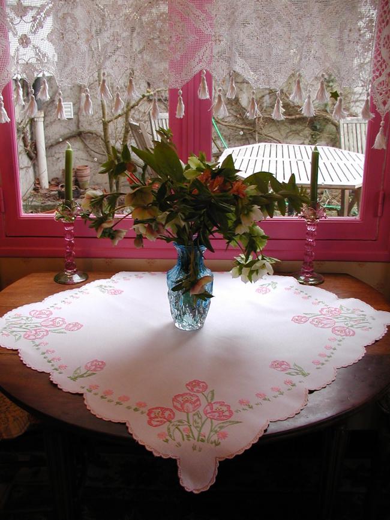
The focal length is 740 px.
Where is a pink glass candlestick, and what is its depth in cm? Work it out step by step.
Location: (309, 247)
Edge pixels: (307, 284), (312, 208)
Apparent span = √((312 - 307)² + (284 - 208)²) = 76 px
Actual span ≈ 21.7 cm
Depth = focal length · actual span / apparent span = 740 · 21.7 / 76 = 211.3 cm
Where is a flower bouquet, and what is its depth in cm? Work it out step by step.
Location: (191, 212)
Edge pixels: (87, 192), (297, 210)
Apparent span = √((297 - 87)² + (210 - 192)²) = 211 px
Actual span ≈ 47.7 cm
Depth = focal length · actual span / apparent span = 740 · 47.7 / 211 = 167.3 cm
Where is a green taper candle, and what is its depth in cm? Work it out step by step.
Location: (314, 178)
Edge pixels: (313, 208), (315, 146)
Apparent span = √((315 - 313)² + (208 - 146)²) = 62 px
Actual span ≈ 17.2 cm
Depth = focal length · actual span / apparent span = 740 · 17.2 / 62 = 205.3 cm
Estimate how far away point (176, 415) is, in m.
1.541
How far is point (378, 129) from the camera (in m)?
2.165
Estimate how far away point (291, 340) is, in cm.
178.8
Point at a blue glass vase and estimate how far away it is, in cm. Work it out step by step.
Location: (185, 301)
Edge pixels: (188, 247), (188, 329)
Apparent span = 329 - 247 = 82 px
Actual span ≈ 20.2 cm
Depth = focal length · actual span / apparent span = 740 · 20.2 / 82 = 182.3 cm
